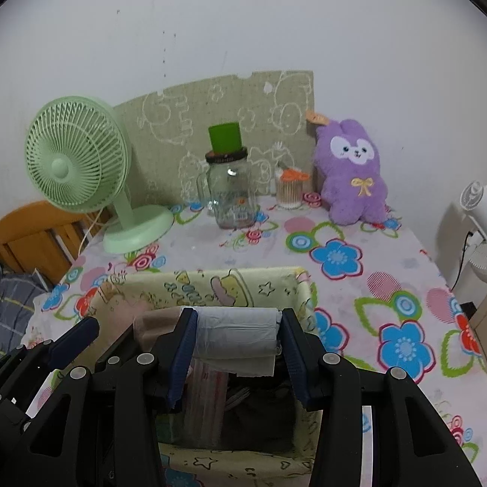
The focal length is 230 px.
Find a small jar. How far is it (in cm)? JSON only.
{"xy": [288, 180], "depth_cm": 39.0}
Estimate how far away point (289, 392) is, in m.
0.151
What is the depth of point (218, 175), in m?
0.364
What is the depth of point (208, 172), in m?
0.373
